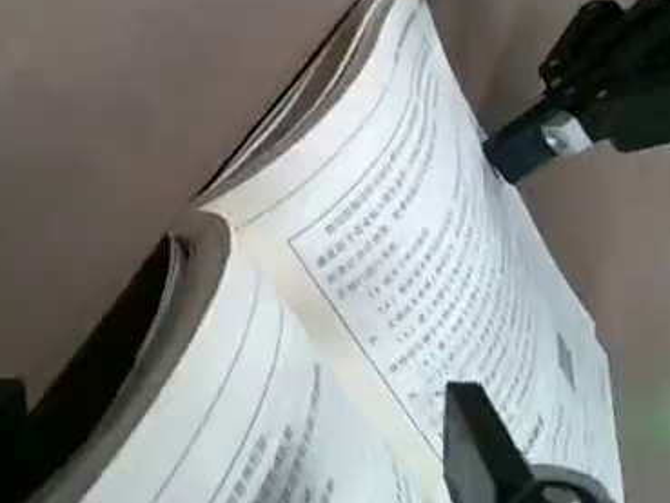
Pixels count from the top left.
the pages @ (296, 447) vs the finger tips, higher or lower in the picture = lower
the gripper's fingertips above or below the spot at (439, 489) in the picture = above
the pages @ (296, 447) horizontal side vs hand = right
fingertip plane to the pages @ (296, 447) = 8 mm
